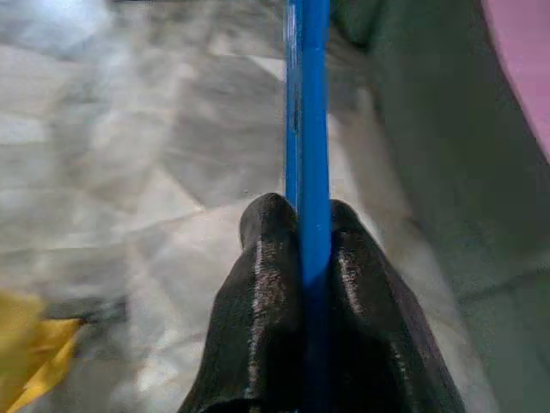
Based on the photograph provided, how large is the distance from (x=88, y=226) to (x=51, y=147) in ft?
0.747

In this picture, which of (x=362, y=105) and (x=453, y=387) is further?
(x=362, y=105)

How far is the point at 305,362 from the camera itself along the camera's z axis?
0.199 ft

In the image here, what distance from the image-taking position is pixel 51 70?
92.0 cm

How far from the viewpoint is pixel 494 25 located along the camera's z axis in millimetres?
530

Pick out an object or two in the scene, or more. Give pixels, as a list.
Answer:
- hanger (308, 111)

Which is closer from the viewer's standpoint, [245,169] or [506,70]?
[506,70]

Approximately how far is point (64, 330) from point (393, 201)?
76.8cm

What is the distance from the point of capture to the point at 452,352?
29.55 inches

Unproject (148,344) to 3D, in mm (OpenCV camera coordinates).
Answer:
(-244, 270, 667)

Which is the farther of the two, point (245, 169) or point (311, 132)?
point (245, 169)

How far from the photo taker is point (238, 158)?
2.878 feet

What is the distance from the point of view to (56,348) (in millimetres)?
632

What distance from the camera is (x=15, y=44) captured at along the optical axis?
3.083ft

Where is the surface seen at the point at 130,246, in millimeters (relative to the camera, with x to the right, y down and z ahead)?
(-315, 93, 754)

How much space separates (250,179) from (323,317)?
800 millimetres

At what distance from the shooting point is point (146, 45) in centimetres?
101.8

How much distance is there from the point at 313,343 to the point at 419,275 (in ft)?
2.701
